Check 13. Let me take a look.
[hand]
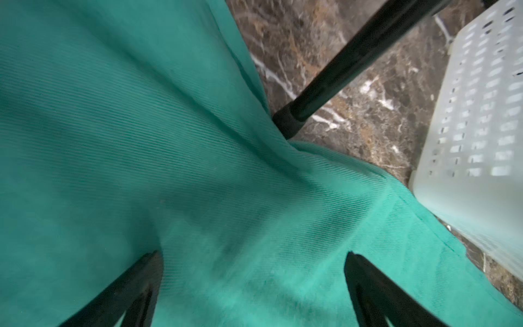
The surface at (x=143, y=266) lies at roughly 83 mm from the camera.
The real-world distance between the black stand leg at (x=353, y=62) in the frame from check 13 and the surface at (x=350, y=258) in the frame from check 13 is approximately 82 mm.
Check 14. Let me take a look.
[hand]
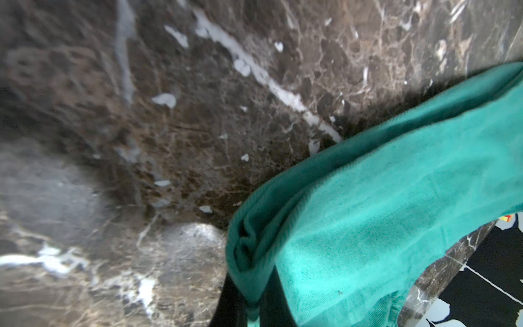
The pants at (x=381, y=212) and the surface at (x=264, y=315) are 136 mm apart.
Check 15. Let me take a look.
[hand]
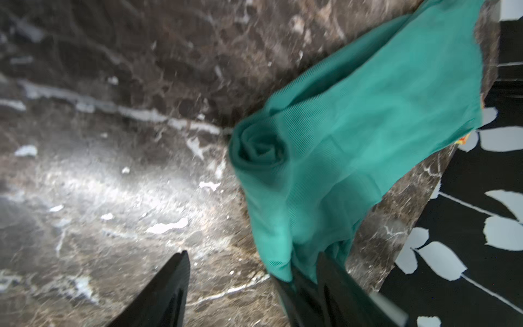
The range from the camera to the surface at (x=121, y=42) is 106 mm.
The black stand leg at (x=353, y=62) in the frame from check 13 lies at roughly 74 mm from the camera.
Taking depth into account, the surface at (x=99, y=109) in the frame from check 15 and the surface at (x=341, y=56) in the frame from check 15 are 201 mm apart.
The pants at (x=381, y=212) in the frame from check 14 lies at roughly 152 mm from the camera.
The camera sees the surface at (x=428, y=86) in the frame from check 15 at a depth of 247 mm.
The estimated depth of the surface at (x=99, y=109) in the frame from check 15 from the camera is 109 mm.
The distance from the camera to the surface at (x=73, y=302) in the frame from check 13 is 87 mm.
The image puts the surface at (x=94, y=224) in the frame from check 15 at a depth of 125 mm.
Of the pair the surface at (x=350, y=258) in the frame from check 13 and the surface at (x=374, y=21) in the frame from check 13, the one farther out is the surface at (x=350, y=258) in the frame from check 13.
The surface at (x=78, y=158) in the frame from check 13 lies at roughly 89 mm from the camera.
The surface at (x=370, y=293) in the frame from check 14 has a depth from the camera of 201 mm.
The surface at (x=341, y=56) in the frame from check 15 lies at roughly 179 mm from the camera.
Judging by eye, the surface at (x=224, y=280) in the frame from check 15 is 201 mm from the camera.
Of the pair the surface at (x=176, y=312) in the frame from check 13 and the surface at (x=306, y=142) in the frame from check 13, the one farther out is the surface at (x=306, y=142) in the frame from check 13.
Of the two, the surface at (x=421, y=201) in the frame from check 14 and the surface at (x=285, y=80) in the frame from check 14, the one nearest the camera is the surface at (x=285, y=80) in the frame from check 14.
